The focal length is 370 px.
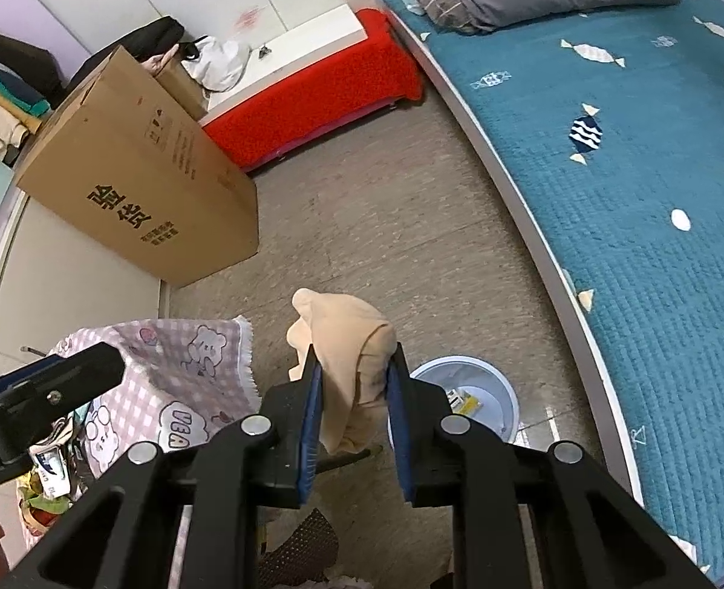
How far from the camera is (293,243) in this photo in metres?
1.287

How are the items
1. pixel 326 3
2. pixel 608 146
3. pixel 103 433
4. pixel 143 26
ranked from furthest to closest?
pixel 326 3 > pixel 143 26 > pixel 608 146 > pixel 103 433

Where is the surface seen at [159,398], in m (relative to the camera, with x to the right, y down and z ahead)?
(-0.216, 0.117, 0.351)

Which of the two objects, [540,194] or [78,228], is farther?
[78,228]

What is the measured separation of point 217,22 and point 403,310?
51.44 inches

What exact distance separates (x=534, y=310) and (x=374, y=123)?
94.0 centimetres

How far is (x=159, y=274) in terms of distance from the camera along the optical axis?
52.04 inches

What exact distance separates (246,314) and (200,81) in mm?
880

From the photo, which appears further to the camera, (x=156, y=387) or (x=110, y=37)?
(x=110, y=37)

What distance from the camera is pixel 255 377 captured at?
1145mm

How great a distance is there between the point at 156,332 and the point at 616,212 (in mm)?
750

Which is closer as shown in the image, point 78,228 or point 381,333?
point 381,333

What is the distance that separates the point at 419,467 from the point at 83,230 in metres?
1.352

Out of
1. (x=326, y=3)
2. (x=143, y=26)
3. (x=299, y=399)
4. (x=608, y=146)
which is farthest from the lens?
(x=326, y=3)

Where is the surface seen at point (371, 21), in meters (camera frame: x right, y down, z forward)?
(0.041, -0.983, 1.091)

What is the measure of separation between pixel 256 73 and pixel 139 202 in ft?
2.033

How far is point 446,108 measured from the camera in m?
1.262

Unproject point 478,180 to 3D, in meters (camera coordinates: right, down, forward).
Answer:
(0.371, -0.356, 1.108)

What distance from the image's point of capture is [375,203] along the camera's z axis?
1.223 meters

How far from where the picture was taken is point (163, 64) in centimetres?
96.7

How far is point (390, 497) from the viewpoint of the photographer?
86.9cm

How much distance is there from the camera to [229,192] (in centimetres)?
123.1

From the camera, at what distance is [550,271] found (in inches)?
23.18
